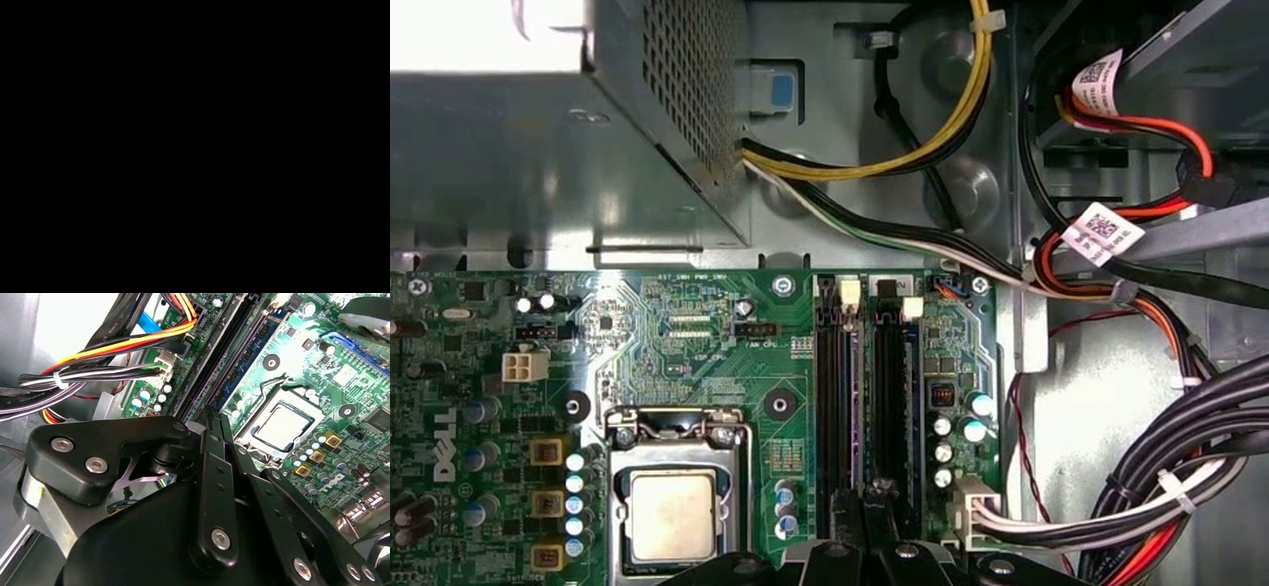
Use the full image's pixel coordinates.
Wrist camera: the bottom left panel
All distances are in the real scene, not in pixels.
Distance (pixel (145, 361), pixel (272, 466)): 141 mm
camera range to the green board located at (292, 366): 174 mm
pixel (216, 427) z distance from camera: 150 mm
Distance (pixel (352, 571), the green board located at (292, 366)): 137 mm
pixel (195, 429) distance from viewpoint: 145 mm
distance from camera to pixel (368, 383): 178 mm
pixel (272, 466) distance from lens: 218 mm
